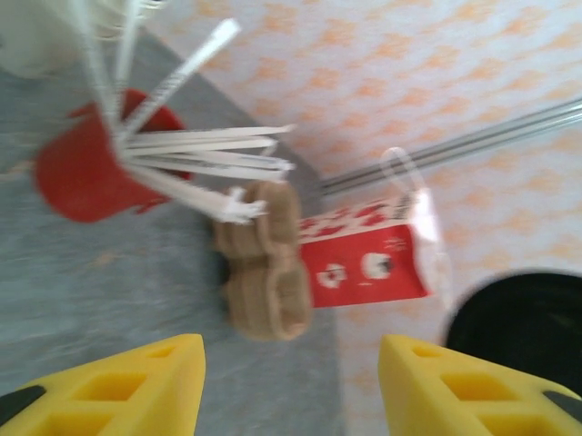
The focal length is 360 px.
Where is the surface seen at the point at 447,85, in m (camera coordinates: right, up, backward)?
(0.297, 0.246, -0.655)

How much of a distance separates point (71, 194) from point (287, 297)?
31.1 cm

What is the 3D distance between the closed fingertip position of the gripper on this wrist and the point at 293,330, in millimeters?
398

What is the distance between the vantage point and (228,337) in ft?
1.642

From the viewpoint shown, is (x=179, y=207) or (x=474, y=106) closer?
(x=179, y=207)

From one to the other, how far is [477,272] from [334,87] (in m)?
0.473

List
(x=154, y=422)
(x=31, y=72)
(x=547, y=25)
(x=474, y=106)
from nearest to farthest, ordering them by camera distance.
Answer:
(x=154, y=422), (x=31, y=72), (x=547, y=25), (x=474, y=106)

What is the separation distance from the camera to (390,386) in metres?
0.085

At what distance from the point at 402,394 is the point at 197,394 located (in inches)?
1.93

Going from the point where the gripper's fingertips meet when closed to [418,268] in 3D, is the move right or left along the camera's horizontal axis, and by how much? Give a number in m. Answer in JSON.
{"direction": "right", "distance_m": 0.173}

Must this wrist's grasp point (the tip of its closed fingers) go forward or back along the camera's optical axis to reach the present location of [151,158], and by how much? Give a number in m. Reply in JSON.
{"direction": "forward", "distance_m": 0.250}

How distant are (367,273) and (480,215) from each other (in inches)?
15.57

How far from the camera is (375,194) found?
91.4 cm

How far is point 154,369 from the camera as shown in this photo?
71 mm

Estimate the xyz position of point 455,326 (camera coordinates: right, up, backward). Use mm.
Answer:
(73, -47, -153)

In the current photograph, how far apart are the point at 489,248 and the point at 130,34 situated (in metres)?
0.740

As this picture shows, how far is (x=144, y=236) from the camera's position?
1.377ft

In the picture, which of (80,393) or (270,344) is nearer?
(80,393)

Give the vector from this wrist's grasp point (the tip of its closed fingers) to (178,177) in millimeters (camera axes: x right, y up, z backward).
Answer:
(-105, 75, -251)

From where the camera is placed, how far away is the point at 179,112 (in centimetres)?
52.6

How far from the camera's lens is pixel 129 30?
25.0cm

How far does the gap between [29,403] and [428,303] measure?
2.627 ft

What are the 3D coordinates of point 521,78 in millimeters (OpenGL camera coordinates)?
(428, 256, -645)

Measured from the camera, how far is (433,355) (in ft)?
0.255

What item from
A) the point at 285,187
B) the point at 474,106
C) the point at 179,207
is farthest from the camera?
the point at 474,106

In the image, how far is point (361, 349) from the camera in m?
0.811
